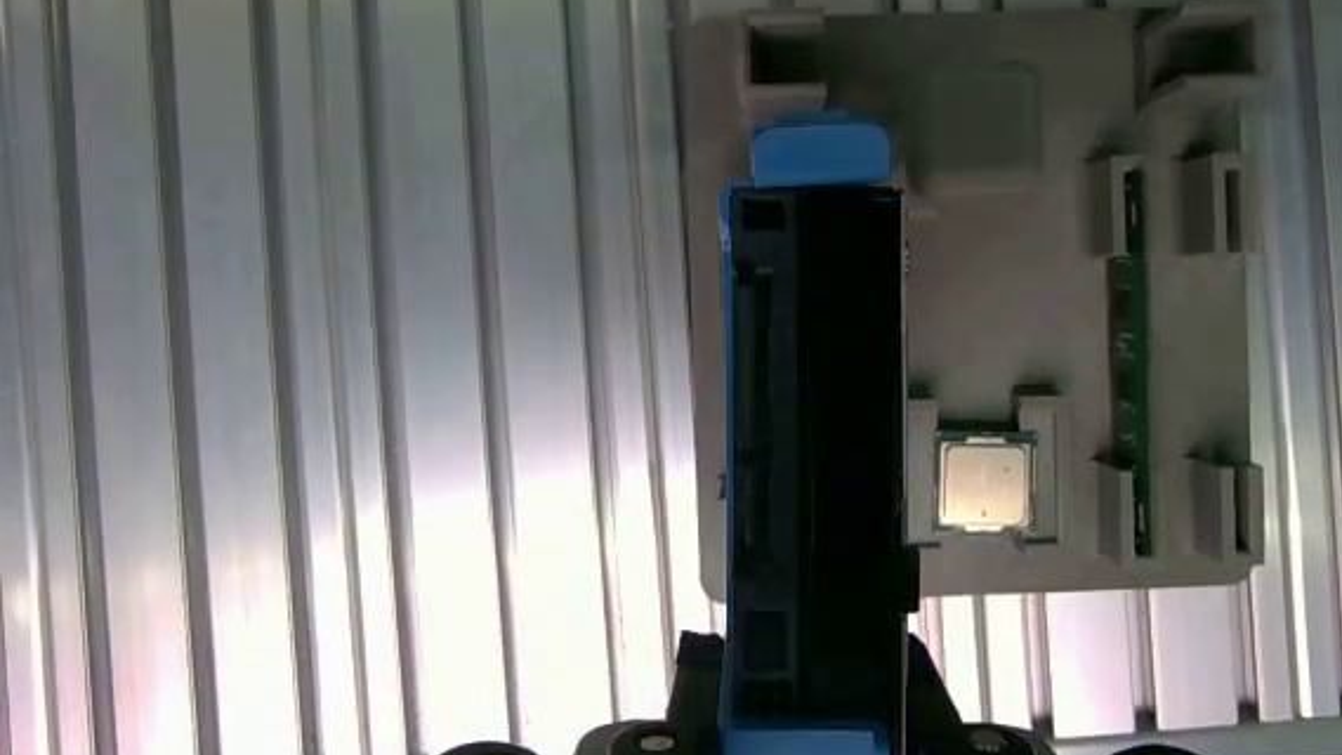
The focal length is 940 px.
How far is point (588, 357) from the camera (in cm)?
35.4
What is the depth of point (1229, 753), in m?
0.356
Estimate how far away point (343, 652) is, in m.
0.354
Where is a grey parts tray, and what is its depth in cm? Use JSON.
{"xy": [1071, 173], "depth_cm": 34.7}
